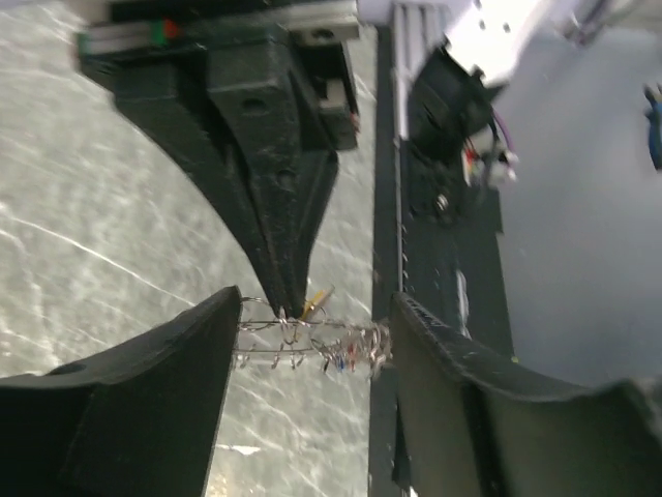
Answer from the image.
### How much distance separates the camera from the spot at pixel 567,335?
It's about 0.440 metres away.

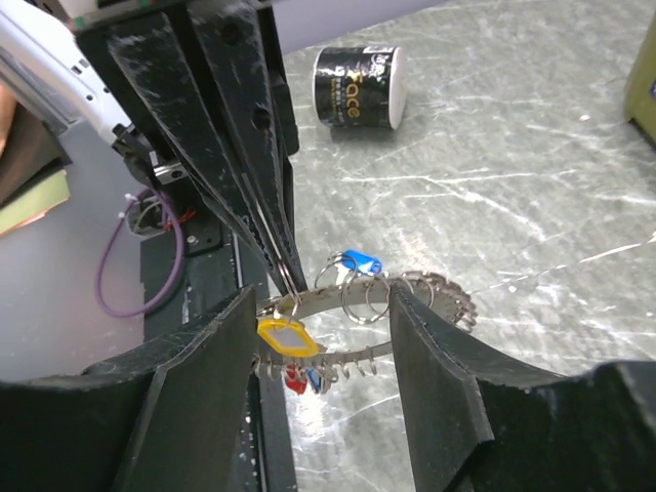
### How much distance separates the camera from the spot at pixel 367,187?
It's about 0.516 metres away.

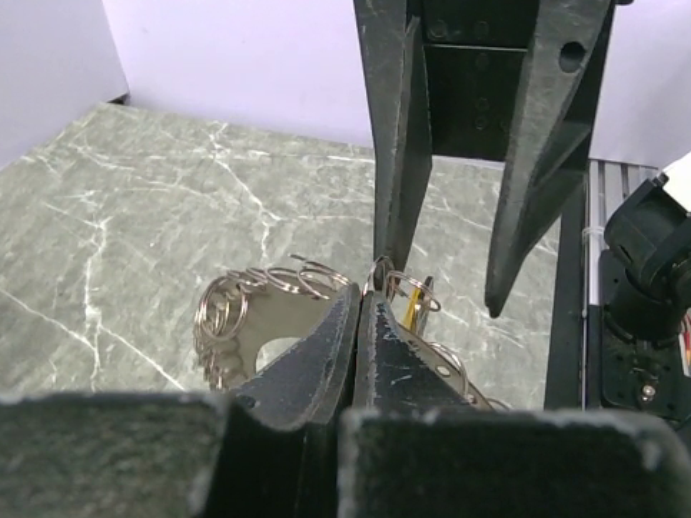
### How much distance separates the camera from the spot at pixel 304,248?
It's about 0.622 metres away.

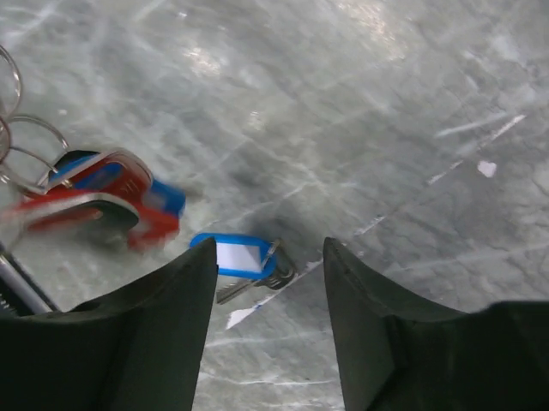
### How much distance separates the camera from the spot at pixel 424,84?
It's about 0.128 metres away.

